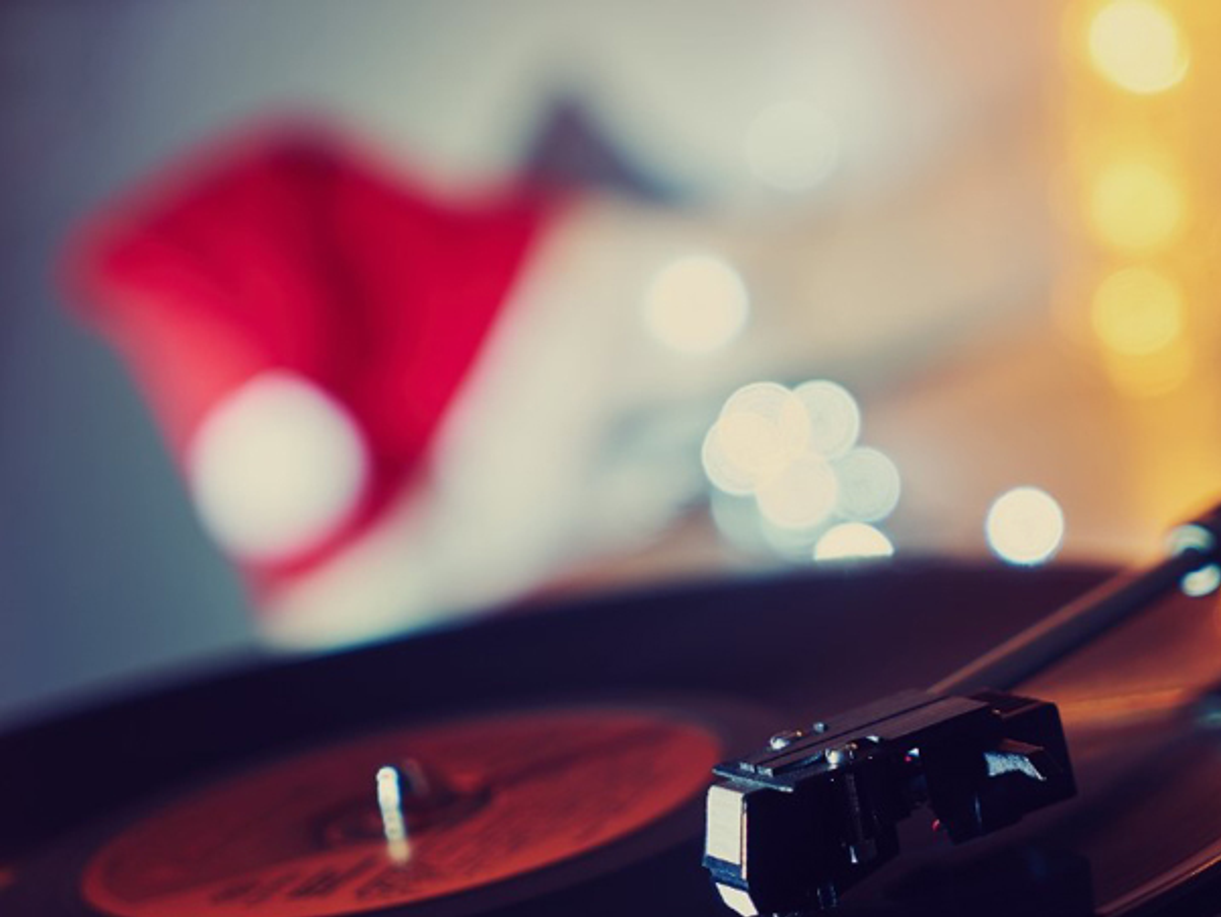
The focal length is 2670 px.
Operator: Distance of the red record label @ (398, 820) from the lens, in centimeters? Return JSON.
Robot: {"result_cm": 43}
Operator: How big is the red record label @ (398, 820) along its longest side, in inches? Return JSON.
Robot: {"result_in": 4}
